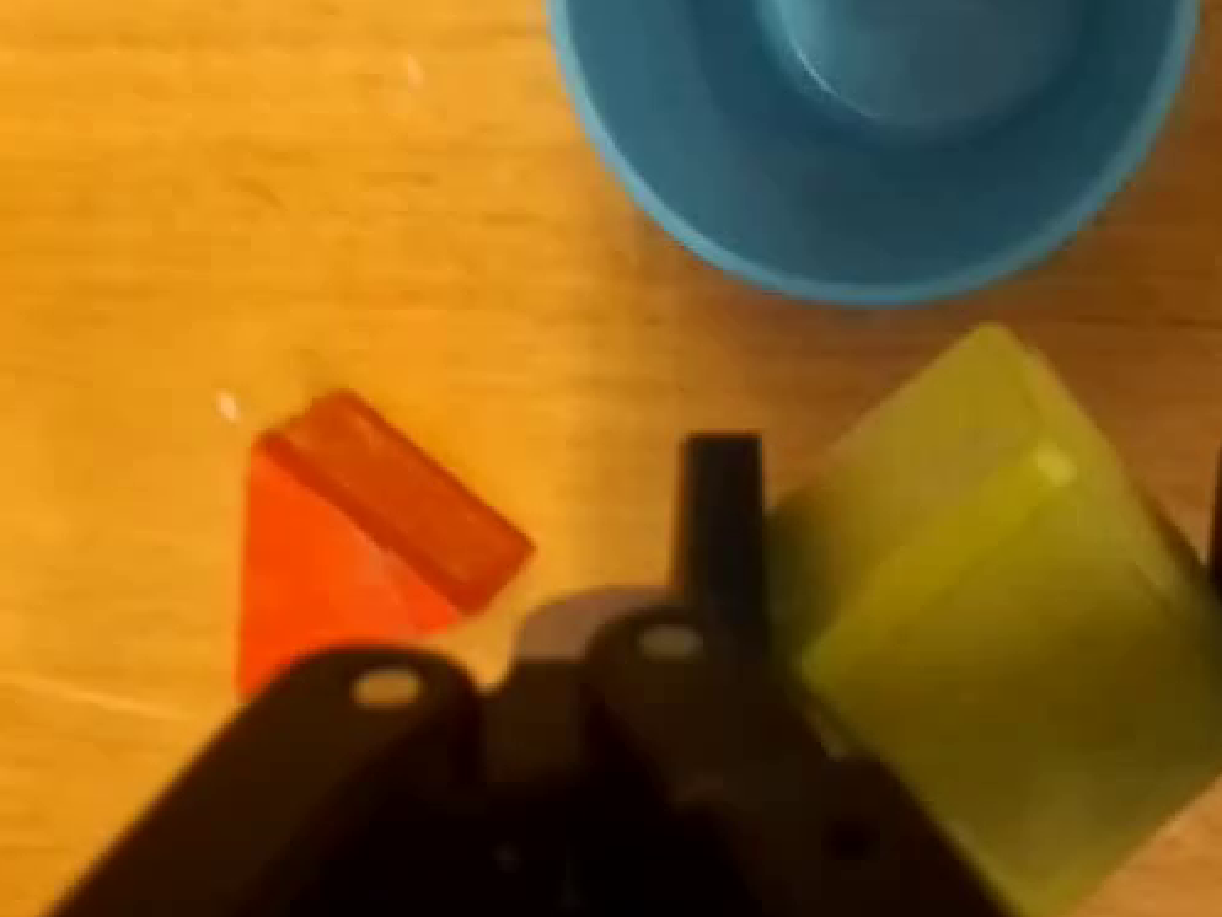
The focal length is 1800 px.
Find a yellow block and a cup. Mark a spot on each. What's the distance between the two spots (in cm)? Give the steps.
Yellow block: at (1026, 667), depth ≈ 14.7 cm
Cup: at (665, 55), depth ≈ 27.1 cm
Difference in the image plane ≈ 8.1 cm
Depth difference = 27.1 - 14.7 = 12.4 cm
Total distance = √(difference in the image plane² + depth difference²) = √(8.1² + 12.4²) = 14.8 cm
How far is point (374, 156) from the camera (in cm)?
33.6
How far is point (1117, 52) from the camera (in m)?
0.26
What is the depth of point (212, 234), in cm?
34.7
